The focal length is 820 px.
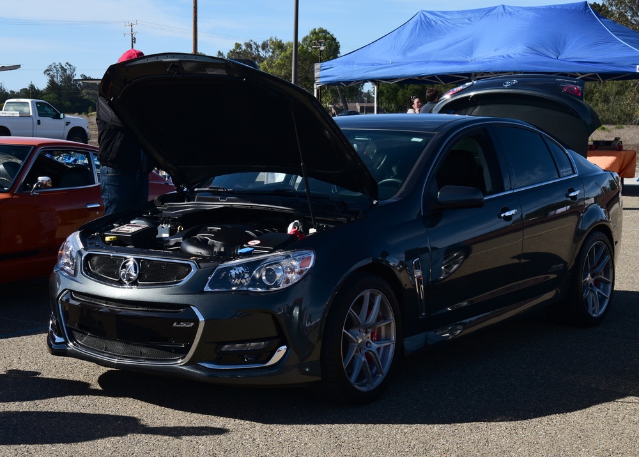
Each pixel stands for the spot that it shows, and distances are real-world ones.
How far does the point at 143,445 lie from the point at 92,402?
700 millimetres

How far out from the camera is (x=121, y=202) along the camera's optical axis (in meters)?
6.38

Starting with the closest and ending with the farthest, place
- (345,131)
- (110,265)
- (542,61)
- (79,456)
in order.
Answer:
(79,456)
(110,265)
(345,131)
(542,61)

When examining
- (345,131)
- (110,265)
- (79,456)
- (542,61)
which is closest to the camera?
(79,456)

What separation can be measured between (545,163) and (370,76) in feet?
45.5

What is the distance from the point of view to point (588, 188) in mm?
6098

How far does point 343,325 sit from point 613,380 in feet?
5.91

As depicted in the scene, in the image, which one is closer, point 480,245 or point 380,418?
point 380,418

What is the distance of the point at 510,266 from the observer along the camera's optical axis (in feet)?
17.0

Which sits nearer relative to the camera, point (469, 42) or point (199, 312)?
point (199, 312)

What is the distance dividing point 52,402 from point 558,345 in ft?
10.9

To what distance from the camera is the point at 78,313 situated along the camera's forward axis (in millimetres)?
4211

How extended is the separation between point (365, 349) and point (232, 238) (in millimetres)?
930

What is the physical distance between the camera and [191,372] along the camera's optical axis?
388 centimetres

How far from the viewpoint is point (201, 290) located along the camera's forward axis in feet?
12.7

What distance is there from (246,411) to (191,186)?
1.93 m

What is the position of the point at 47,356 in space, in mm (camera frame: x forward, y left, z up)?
(5055, 1685, -796)

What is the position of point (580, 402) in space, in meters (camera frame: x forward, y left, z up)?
(4.35, -1.39, -0.93)

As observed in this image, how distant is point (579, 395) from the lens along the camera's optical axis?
4480 millimetres

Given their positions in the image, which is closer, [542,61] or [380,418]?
[380,418]

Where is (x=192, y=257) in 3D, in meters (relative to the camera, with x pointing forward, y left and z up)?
(3.99, 0.62, -0.14)

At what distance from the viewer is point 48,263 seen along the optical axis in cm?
681

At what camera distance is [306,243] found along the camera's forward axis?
4.02 m
